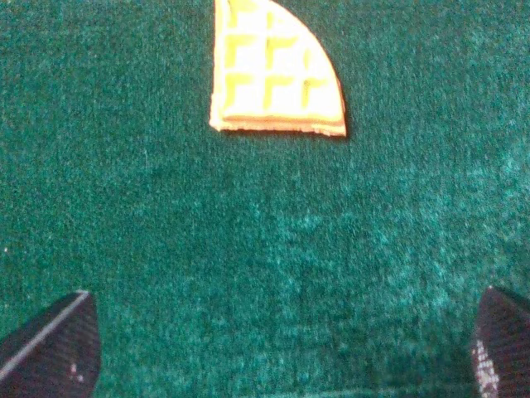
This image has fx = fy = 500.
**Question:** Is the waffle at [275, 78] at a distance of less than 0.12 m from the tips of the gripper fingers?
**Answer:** no

